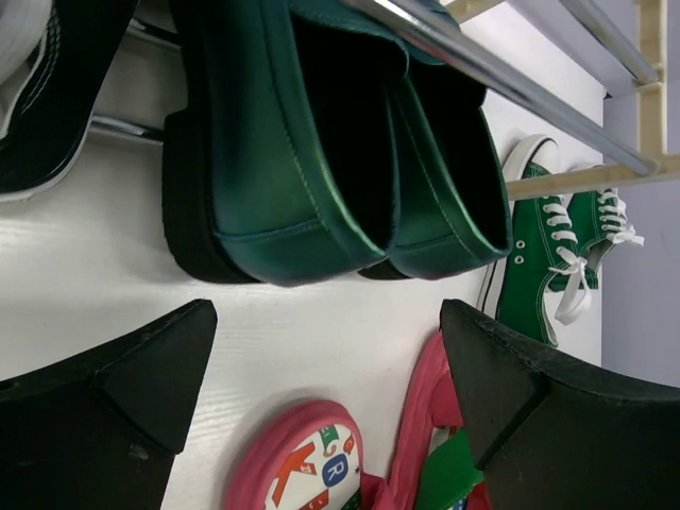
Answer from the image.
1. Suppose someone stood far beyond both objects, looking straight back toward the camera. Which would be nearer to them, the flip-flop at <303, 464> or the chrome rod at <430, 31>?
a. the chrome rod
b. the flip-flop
b
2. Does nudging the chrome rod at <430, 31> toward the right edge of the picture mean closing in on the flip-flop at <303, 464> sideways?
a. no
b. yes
a
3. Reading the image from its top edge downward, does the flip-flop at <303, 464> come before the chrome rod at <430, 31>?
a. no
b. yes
a
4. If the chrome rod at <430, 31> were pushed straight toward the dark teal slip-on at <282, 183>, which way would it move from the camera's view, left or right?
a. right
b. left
b
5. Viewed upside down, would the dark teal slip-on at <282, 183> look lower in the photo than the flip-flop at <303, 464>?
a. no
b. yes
b
